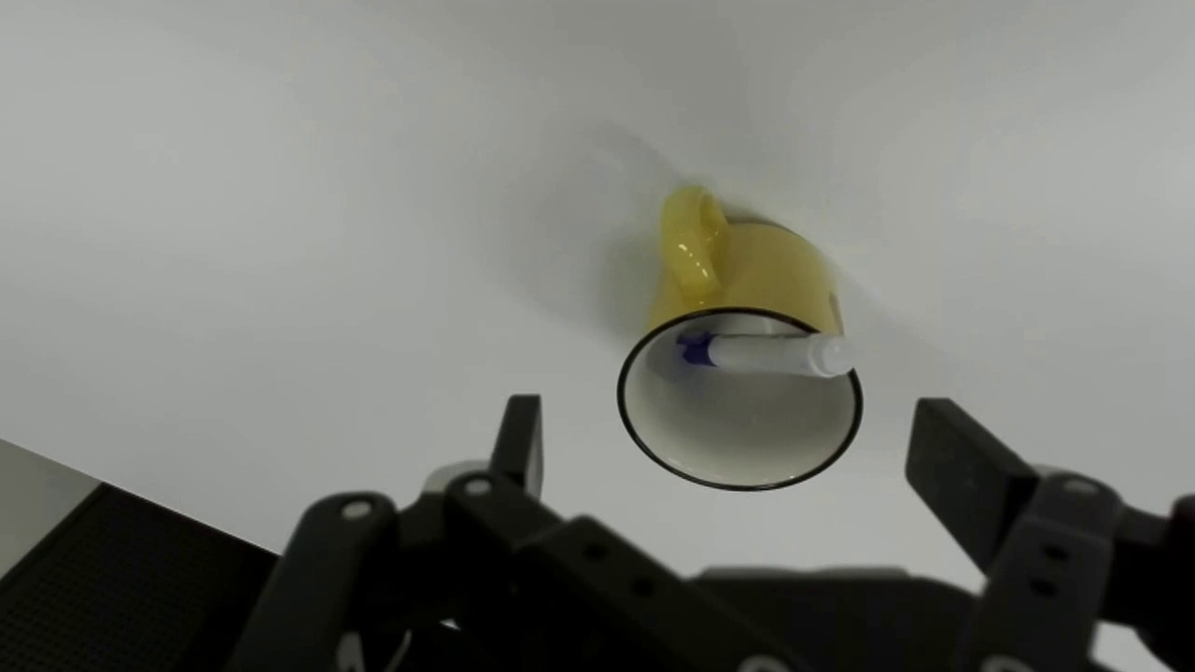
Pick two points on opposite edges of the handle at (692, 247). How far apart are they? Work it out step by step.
Real size ≈ 4.7 cm
Edge pixels: (689, 302), (697, 186)
Size in pixels = √((697 - 689)² + (302 - 186)²) = 116 px
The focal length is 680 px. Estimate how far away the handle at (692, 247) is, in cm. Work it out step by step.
Depth = focal length · real size / size in pixels = 680 · 4.7 / 116 = 27.6 cm
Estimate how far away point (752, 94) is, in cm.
28.3
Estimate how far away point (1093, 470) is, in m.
0.36
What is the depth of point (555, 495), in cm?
46.7
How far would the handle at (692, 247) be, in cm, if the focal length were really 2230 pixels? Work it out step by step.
Depth = focal length · real size / size in pixels = 2230 · 4.7 / 116 = 90.4 cm
